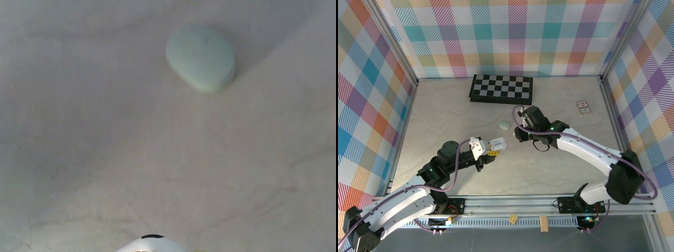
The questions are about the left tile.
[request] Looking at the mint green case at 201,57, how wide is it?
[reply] I'd say 6.1 centimeters.
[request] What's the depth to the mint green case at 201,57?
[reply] About 23.8 centimeters from the camera.
